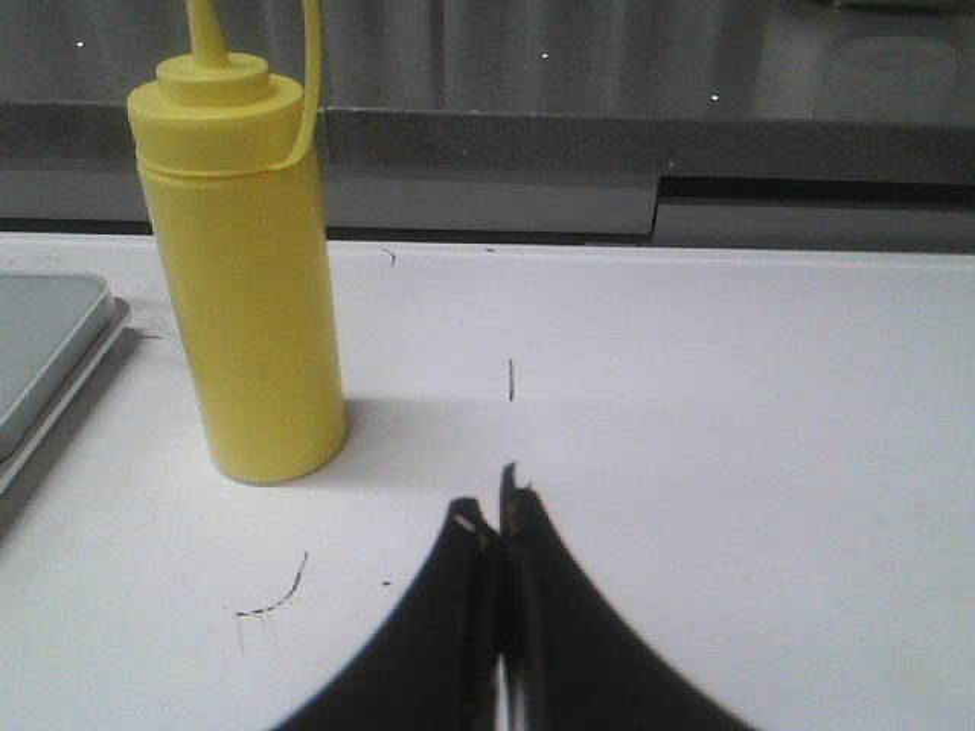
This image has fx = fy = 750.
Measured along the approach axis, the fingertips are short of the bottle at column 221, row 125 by 155 millimeters.
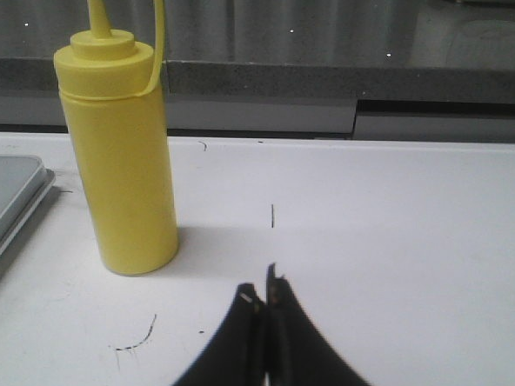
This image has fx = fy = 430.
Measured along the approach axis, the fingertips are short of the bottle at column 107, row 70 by 155 millimeters.
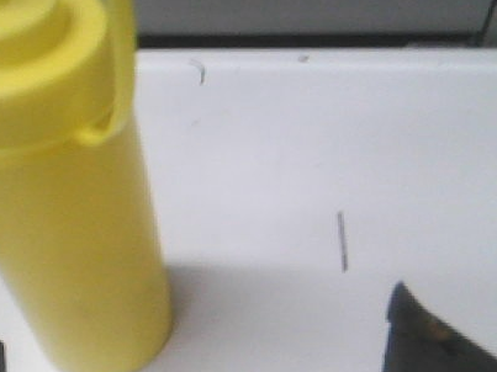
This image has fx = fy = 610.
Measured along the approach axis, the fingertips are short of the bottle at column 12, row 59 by 50 millimeters.
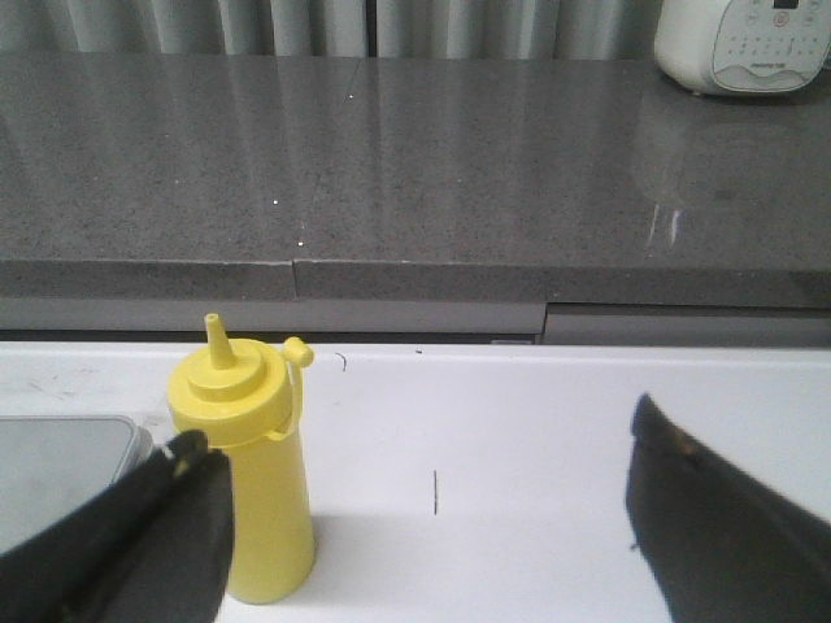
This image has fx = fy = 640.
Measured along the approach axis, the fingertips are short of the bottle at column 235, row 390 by 172 millimeters.
